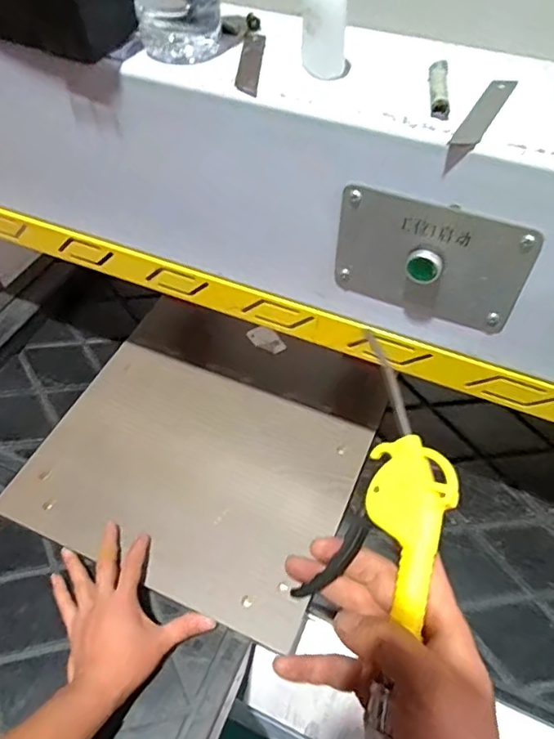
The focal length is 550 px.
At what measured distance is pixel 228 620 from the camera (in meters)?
0.609

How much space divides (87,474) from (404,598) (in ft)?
1.692

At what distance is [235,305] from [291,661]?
0.363 meters

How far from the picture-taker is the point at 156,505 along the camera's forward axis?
0.695m

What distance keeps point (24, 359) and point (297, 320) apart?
19.93 inches

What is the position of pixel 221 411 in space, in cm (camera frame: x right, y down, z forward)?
(-7.7, 5.8, 75.6)

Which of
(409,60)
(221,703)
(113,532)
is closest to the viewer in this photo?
(409,60)

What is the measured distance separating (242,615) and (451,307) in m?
0.405

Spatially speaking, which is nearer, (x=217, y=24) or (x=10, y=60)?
(x=217, y=24)

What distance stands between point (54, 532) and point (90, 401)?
18.7 cm

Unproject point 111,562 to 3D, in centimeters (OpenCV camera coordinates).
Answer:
(-18.5, 21.7, 61.2)

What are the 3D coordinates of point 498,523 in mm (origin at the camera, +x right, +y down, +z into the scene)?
(282, 196, 693)

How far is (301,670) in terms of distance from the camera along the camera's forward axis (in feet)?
1.042

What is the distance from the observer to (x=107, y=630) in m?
0.564

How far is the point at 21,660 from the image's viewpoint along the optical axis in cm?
59.2

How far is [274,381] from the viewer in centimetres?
83.5

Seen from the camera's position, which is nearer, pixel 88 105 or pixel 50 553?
pixel 88 105

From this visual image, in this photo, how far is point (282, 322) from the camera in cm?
57.6

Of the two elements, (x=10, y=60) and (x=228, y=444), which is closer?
(x=10, y=60)

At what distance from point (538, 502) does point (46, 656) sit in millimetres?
612

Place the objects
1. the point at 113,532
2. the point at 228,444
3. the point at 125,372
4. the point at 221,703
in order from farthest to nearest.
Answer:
the point at 125,372
the point at 228,444
the point at 113,532
the point at 221,703

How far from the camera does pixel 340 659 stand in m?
0.328

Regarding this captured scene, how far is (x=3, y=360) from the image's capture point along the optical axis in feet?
2.727
